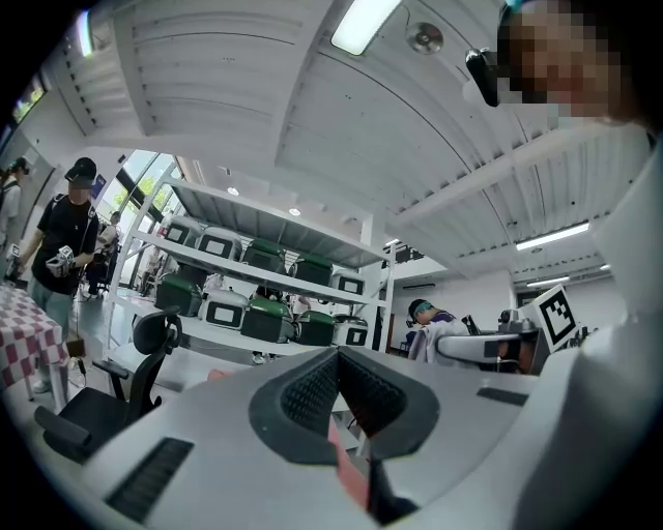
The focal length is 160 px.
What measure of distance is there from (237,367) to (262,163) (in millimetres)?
2141

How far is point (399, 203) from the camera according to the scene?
2010 millimetres

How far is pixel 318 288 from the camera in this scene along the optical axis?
3.303 feet

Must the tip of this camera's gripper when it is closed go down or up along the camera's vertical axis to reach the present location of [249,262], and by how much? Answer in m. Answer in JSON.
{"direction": "up", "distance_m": 0.080}

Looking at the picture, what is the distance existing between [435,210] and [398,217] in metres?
0.584

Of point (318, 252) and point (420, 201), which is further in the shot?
point (420, 201)

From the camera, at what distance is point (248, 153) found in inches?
58.86

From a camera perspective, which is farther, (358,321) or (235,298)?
(358,321)

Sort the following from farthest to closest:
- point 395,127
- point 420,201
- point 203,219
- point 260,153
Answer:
point 420,201
point 260,153
point 203,219
point 395,127

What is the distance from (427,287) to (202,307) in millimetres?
5109

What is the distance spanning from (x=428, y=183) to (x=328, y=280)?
1.653 metres

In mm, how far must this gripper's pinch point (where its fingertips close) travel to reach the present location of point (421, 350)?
174

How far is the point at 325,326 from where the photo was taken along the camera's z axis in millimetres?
1104

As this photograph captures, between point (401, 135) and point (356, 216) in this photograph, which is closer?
point (401, 135)

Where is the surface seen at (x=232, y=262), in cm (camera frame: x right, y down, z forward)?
(-58.4, -2.3, 81.2)

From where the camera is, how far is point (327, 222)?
16.162ft

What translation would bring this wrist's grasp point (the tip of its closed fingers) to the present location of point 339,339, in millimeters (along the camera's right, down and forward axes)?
(35, 519, 1051)

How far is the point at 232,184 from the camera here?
4155mm

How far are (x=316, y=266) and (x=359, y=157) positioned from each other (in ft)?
4.294

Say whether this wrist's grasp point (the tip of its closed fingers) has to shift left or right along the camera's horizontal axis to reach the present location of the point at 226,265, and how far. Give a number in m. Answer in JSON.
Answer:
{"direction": "left", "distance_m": 0.623}

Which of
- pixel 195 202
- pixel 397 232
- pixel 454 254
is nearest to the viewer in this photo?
pixel 195 202

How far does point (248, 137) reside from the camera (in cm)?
135.9

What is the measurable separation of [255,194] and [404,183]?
4545 millimetres

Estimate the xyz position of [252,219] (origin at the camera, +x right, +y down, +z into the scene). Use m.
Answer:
(-0.657, -0.375, 1.152)

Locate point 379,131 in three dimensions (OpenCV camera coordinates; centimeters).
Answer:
(43.0, -126.4, 116.9)

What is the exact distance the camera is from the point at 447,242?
2565mm

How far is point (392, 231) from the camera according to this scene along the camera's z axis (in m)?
2.223
